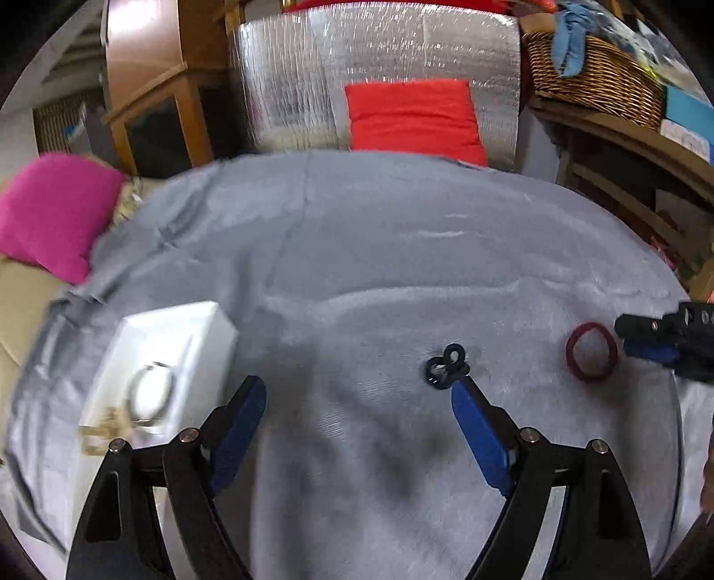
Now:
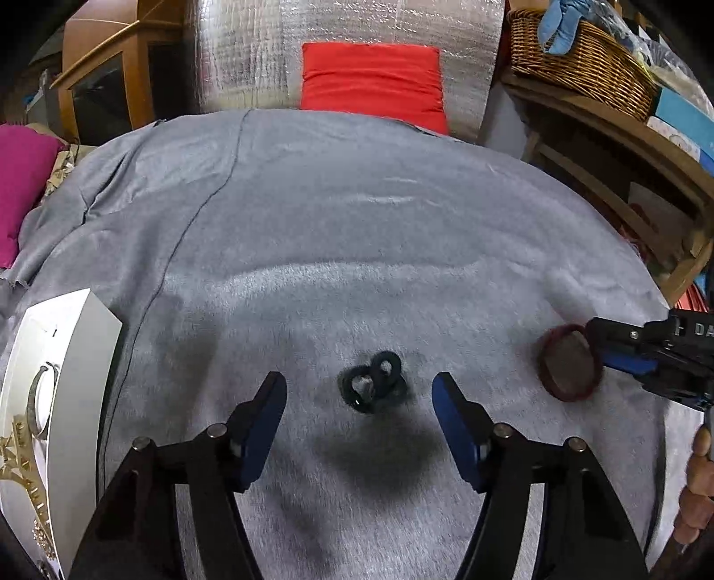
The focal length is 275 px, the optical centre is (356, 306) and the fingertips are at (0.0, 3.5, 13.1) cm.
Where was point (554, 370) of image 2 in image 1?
[579, 358]
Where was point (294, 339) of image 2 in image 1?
[383, 341]
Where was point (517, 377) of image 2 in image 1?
[549, 365]
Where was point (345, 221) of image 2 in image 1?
[411, 252]
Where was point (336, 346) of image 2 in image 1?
[416, 345]
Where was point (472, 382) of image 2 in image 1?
[515, 369]
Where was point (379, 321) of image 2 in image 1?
[446, 326]
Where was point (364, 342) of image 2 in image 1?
[437, 342]
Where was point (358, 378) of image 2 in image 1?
[435, 365]
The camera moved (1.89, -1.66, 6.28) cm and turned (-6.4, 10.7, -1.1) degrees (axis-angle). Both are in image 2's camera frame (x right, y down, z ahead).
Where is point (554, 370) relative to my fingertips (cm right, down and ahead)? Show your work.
Same point in image 1: (579, 358)
Lens distortion: too large to triangulate
Depth ≈ 14.5 cm
Right of the camera ≈ 13.2 cm
Down from the camera ≈ 4.3 cm
From the fingertips = (right, down, depth) - fingertips = (13.2, 4.3, 14.5) - (0.0, 3.5, 13.1) = (13.2, 0.8, 1.4) cm
Between the fingers? no
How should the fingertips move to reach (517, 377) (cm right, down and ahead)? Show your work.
Same point in image 1: (549, 365)
Lens distortion: too large to triangulate
Depth ≈ 14.8 cm
Right of the camera ≈ 10.2 cm
Down from the camera ≈ 4.4 cm
From the fingertips = (right, down, depth) - fingertips = (10.2, 4.4, 14.8) - (0.0, 3.5, 13.1) = (10.2, 0.9, 1.7) cm
Between the fingers? no
